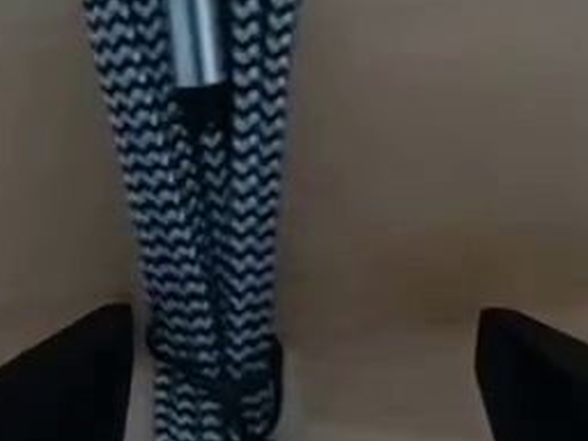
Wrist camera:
How far is pixel [182, 180] from where the picture was taken? Roughly is fine.

4 inches

Give me the depth of pixel [8, 26]. Roughly is fine.

4 inches

Estimate depth: pixel [115, 210]. Roughly is fine.

4 inches

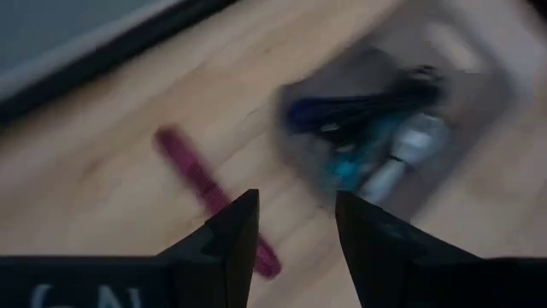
How far is pixel [521, 68] from where the picture was taken? Roughly is fine.

14 inches

Give me the depth of pixel [375, 199]. Roughly is fine.

11 inches

Estimate depth: pixel [79, 85]. Roughly is fine.

10 inches

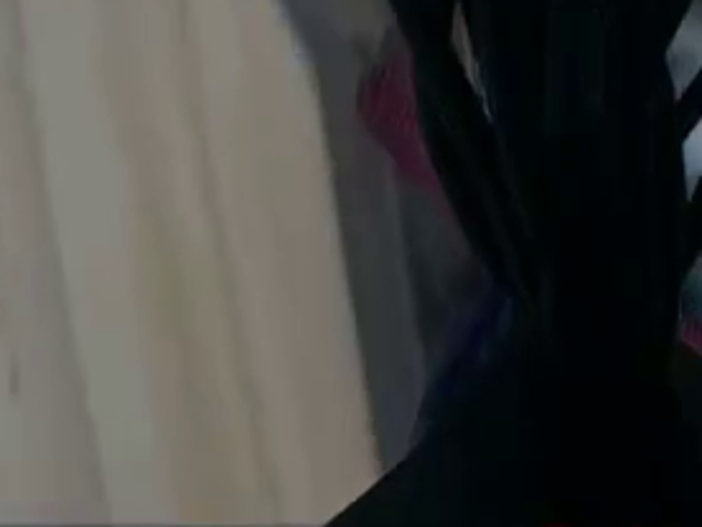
How far is pixel [258, 421] from where the picture was taken? Roughly is fine.

11 inches

Give me the depth of pixel [87, 92]. Roughly is fine.

12 inches

Estimate depth: pixel [395, 215]. Roughly is fine.

11 inches

